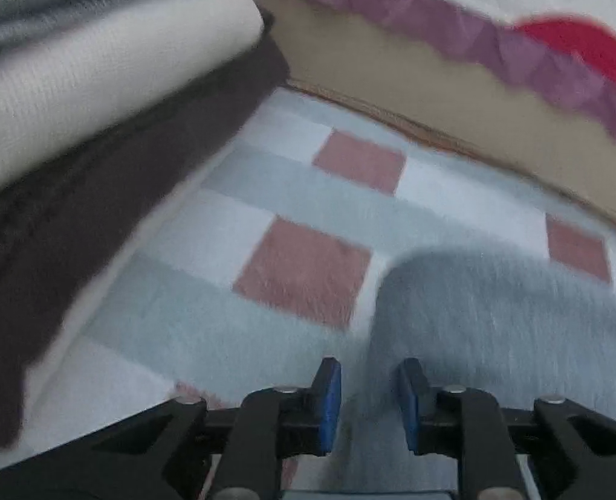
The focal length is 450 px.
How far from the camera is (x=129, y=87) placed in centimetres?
17.8

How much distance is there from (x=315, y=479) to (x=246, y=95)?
0.24 m

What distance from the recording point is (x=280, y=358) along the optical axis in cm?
22.3

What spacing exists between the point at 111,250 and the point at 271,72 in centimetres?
19.5

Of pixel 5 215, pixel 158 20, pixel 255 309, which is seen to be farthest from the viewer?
pixel 255 309

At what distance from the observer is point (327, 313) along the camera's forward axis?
248 mm

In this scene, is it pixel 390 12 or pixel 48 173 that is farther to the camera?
pixel 390 12

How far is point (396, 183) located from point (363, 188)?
3.0cm

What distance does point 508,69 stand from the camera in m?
0.35

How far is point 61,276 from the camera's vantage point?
0.16 m

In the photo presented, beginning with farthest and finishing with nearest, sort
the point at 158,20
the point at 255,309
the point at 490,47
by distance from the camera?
the point at 490,47
the point at 255,309
the point at 158,20

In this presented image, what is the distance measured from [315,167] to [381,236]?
0.262 feet

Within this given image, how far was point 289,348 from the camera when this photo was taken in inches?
9.00

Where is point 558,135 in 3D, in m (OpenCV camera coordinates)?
(0.233, -0.112, 0.369)

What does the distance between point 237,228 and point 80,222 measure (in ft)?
0.41

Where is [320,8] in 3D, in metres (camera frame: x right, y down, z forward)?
(0.005, -0.227, 0.379)

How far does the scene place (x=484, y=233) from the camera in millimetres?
329

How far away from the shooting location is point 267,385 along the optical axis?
0.693 ft

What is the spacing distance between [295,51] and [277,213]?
210 mm

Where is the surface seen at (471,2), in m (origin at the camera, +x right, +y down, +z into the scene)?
(0.132, -0.215, 0.325)

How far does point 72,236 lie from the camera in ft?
0.53

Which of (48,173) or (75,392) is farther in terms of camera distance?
(75,392)

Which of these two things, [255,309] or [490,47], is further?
[490,47]
